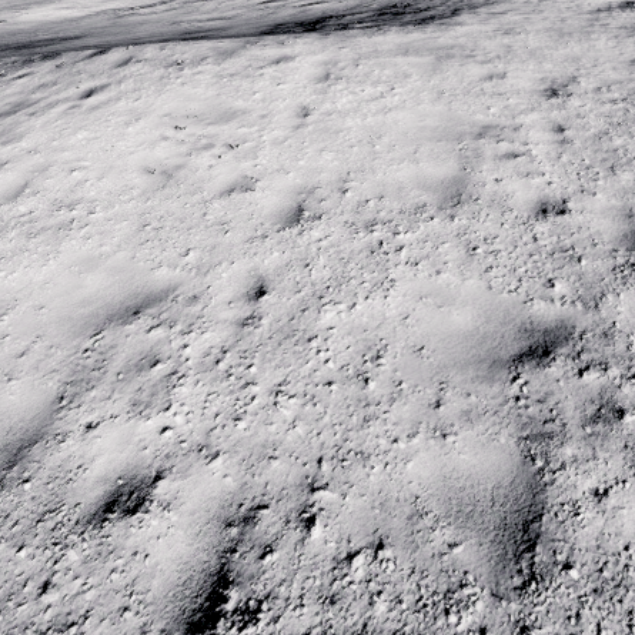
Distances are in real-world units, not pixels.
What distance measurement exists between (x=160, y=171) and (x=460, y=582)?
19.8 feet

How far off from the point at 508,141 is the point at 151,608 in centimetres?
735

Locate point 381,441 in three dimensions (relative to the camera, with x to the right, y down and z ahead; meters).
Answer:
(0.51, 1.00, 4.04)

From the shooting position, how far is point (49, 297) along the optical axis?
4961 millimetres

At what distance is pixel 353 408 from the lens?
167 inches

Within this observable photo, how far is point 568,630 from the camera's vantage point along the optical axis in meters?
3.24

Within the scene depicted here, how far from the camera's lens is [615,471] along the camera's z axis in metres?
3.89

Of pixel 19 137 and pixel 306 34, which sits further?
pixel 306 34

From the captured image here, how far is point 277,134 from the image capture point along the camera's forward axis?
7.25 m

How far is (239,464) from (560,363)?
3.03m

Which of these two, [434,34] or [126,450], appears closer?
[126,450]

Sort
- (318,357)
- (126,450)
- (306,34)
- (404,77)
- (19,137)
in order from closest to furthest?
(126,450) → (318,357) → (19,137) → (404,77) → (306,34)

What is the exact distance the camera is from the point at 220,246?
5516 millimetres

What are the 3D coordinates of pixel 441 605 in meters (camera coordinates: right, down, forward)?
(0.77, 1.83, 3.31)

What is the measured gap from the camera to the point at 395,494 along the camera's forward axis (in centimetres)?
376

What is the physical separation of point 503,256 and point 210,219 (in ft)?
11.8

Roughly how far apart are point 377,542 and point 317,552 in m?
0.43

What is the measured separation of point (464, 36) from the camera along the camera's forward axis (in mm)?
10769

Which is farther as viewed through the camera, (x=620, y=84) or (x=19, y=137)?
(x=620, y=84)

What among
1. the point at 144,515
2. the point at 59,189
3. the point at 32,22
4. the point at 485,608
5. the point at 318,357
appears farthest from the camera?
the point at 32,22

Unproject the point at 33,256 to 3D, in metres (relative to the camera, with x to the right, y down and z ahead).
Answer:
(-3.60, -0.77, 5.36)

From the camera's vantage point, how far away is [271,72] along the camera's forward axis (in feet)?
27.8

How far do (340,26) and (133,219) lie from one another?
996 centimetres
